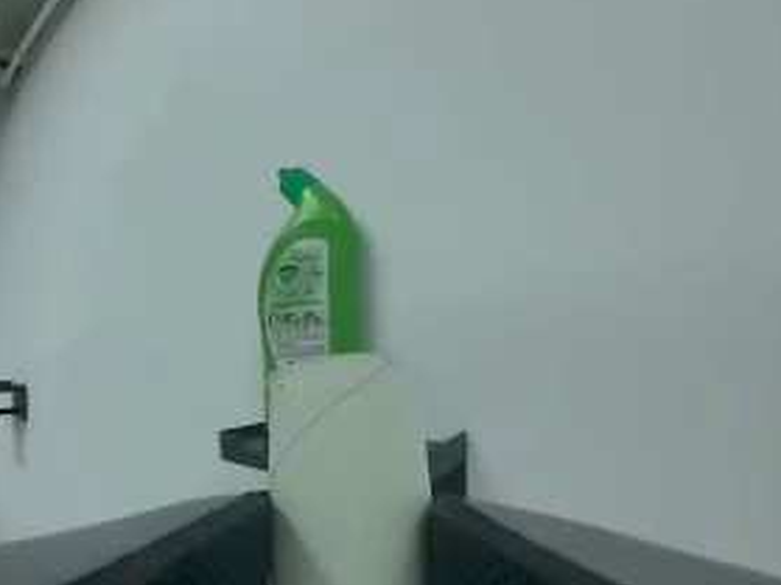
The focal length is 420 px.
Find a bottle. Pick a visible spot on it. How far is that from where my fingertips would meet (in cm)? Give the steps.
Where the fingertips would meet: at (324, 487), depth ≈ 10.7 cm
Bottle: at (306, 275), depth ≈ 33.9 cm
Forward = object depth - fingertip depth = 33.9 - 10.7 = 23.2 cm
Right of the fingertips ≈ -2.9 cm
Down from the fingertips ≈ -6.4 cm
Straight-line distance = √(forward² + right² + down²) = √(23.2² + (-2.9)² + (-6.4)²) = 24.2 cm
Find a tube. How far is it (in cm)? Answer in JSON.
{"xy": [354, 558], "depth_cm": 10.1}
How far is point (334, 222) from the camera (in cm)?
34.3
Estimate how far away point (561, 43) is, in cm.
27.4
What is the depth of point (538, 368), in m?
0.267
